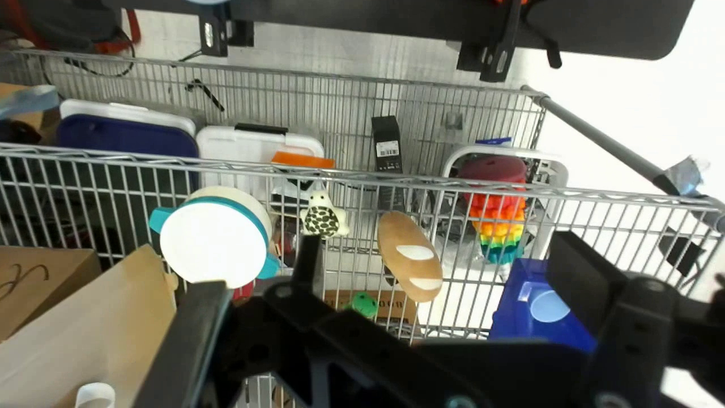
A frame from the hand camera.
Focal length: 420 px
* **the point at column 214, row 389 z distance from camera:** 3.0 inches
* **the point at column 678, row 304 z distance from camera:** 4.5 inches
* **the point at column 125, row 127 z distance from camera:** 39.8 inches
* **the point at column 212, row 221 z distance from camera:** 19.7 inches
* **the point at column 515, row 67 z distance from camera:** 42.9 inches
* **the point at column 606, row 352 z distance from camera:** 3.1 inches
